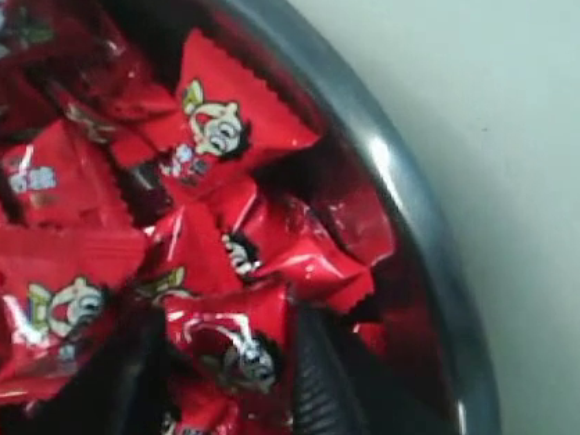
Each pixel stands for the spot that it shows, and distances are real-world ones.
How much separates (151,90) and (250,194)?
0.028 meters

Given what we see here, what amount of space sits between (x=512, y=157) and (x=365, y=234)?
0.043m

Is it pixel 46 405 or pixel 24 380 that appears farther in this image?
pixel 24 380

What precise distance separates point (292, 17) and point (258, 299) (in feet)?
0.166

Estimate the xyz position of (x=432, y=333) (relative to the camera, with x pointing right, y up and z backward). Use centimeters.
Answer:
(2.5, -2.0, -12.5)

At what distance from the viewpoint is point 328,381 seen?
0.095 m

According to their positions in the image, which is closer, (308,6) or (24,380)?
(24,380)

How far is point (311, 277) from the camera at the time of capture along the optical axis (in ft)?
0.455

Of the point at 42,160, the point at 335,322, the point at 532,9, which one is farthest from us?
the point at 532,9

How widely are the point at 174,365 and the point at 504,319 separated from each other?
0.253 feet

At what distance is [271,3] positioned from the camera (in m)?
0.112

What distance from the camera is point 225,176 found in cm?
13.4

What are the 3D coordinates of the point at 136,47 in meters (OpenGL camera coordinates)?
(-0.030, 0.033, -0.131)

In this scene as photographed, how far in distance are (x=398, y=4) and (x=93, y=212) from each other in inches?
3.12

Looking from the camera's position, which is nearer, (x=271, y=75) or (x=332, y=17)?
(x=271, y=75)

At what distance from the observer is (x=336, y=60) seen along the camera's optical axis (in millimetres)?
114

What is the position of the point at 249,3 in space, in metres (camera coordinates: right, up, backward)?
(-0.007, 0.035, -0.111)

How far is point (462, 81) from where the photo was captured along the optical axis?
0.154m

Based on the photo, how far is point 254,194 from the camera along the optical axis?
13.3 centimetres

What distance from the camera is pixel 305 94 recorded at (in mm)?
117

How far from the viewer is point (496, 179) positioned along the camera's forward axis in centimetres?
15.9

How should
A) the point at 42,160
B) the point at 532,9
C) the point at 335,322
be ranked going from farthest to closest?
1. the point at 532,9
2. the point at 42,160
3. the point at 335,322

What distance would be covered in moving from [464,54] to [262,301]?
0.237 feet
